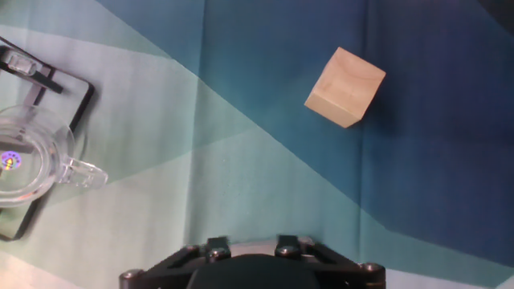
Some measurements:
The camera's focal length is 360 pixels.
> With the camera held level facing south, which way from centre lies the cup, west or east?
east
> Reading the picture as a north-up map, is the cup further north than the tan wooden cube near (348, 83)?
no
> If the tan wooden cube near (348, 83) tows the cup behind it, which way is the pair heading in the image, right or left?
right
